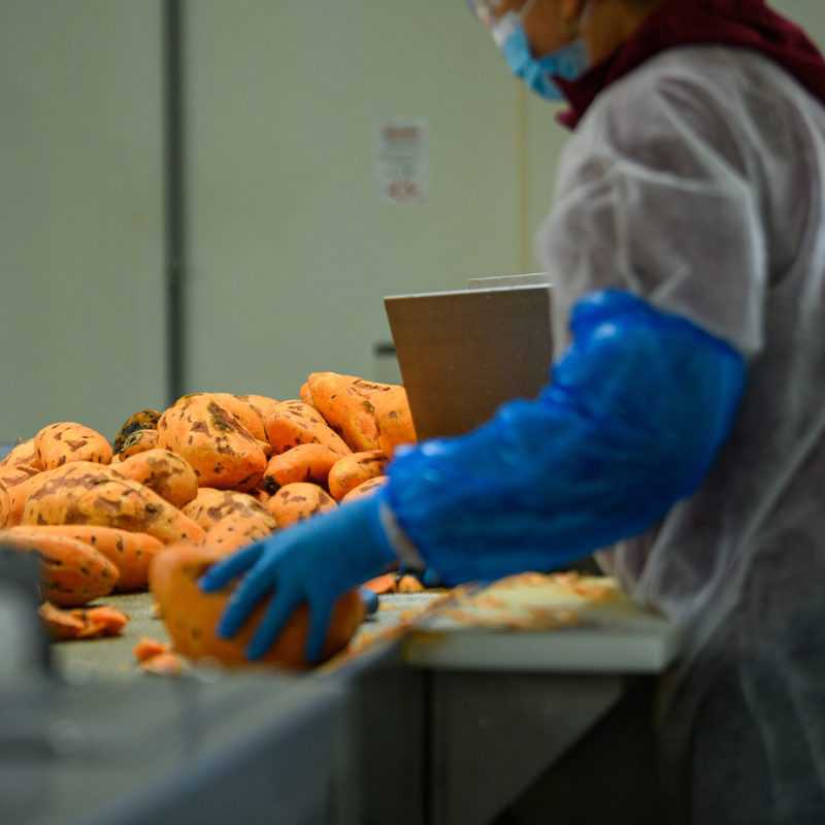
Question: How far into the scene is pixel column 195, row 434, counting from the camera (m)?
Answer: ~2.886 meters.

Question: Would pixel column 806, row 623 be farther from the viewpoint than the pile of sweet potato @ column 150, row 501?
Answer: No.

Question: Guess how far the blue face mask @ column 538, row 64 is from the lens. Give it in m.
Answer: ~2.203 meters.

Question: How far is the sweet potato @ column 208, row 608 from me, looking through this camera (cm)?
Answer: ~201.9 centimeters.

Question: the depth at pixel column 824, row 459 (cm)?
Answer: ~206.2 centimeters.

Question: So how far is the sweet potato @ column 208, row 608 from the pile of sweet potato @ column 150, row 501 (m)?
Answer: ~0.560 meters.

